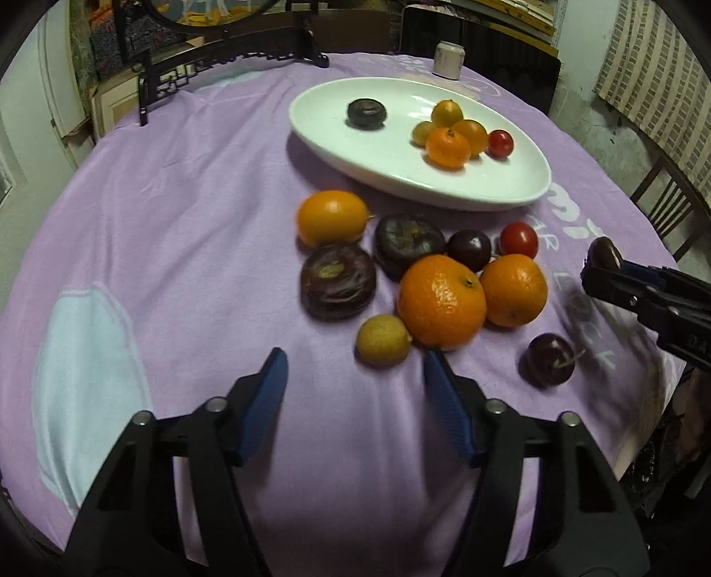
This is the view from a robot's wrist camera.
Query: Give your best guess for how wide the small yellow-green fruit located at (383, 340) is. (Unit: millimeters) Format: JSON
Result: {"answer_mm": 24}
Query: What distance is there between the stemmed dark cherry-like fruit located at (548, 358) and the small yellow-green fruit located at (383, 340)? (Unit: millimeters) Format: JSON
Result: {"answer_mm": 87}
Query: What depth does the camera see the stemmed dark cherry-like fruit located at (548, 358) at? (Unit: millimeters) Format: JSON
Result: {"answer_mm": 108}
